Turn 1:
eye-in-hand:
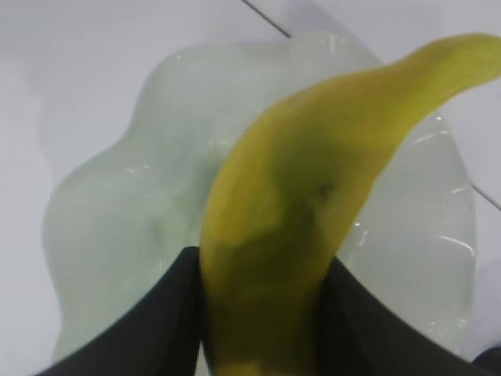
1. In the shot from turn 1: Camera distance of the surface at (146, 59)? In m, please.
Maybe 0.198m.
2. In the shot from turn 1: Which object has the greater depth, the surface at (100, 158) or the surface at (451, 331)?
The surface at (451, 331).
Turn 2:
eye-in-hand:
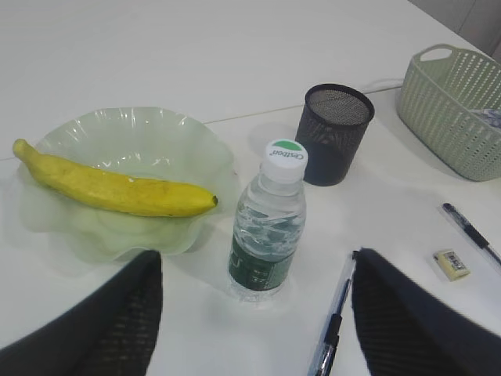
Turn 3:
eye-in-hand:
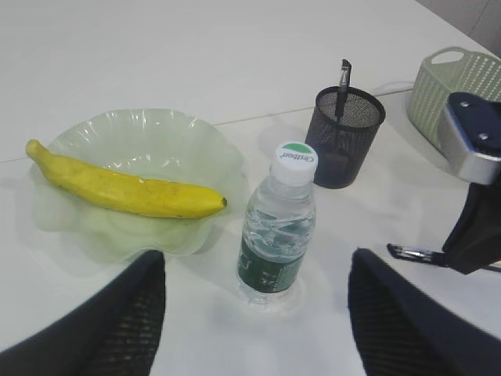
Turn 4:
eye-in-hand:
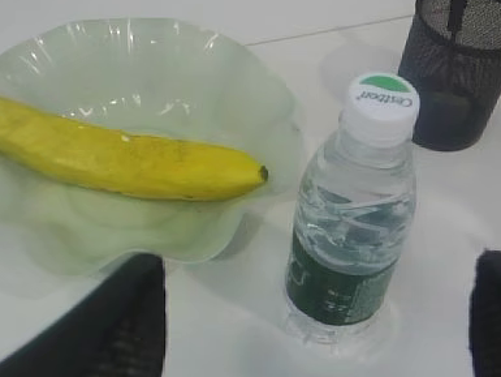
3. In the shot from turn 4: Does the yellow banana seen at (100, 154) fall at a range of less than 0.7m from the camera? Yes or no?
yes
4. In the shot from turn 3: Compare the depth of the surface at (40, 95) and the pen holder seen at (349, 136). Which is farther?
The surface at (40, 95), I'd say.
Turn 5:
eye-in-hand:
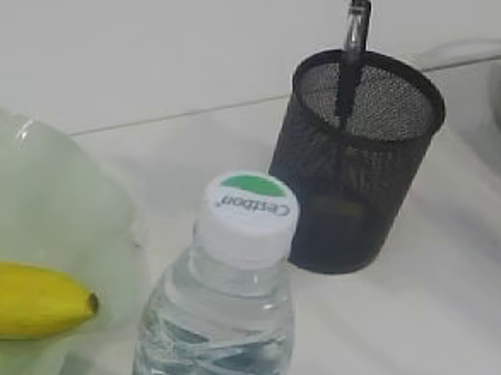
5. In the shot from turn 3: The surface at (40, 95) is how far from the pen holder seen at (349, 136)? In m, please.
They're about 0.443m apart.
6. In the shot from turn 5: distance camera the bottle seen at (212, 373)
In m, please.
It's about 0.297m away.
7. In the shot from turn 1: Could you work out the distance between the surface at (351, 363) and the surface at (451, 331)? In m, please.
I get 0.251m.
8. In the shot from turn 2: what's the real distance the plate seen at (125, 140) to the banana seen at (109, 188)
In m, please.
They're about 0.087m apart.
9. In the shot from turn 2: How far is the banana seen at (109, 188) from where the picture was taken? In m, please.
The depth is 0.407m.
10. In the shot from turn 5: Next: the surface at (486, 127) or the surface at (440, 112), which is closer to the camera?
The surface at (440, 112).
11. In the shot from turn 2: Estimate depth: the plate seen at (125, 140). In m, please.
It's 0.473m away.
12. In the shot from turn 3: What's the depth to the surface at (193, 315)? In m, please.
Looks like 0.366m.
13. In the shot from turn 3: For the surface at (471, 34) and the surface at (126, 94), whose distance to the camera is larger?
My answer is the surface at (471, 34).
